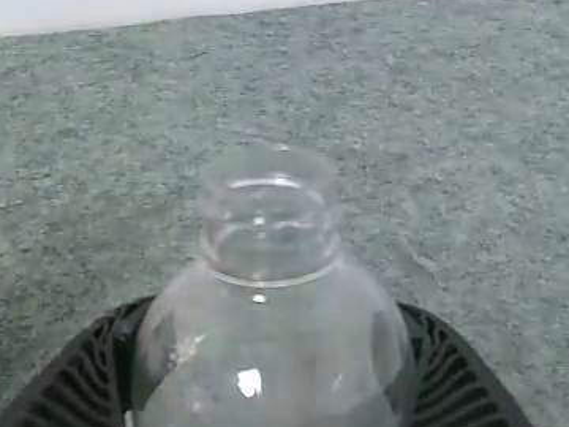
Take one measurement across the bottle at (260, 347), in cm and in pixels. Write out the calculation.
Actual size ≈ 4.3 cm
Edges: (136, 347), (408, 347)
Apparent size = 408 − 136 = 272 px
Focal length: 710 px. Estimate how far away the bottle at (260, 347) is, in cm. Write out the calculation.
Depth = focal length × actual size ÷ apparent size = 710 × 4.3 ÷ 272 = 11.2 cm
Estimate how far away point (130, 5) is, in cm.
42.1
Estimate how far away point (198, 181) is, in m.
0.34
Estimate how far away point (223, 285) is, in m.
0.11
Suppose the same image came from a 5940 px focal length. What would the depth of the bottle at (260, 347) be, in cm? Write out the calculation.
Depth = focal length × actual size ÷ apparent size = 5940 × 4.3 ÷ 272 = 93.9 cm
